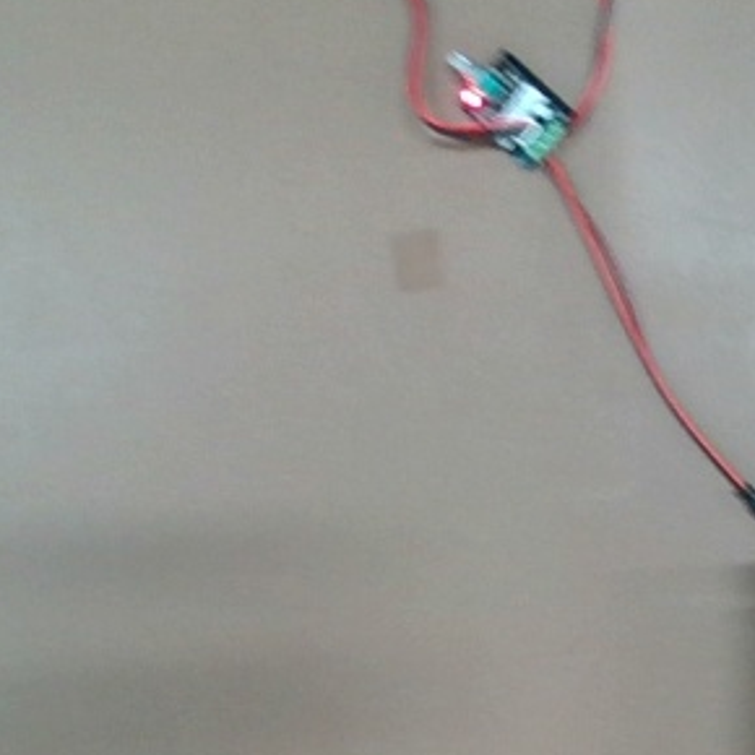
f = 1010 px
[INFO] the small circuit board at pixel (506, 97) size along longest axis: 6.8 cm
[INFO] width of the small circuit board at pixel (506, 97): 3.3 cm
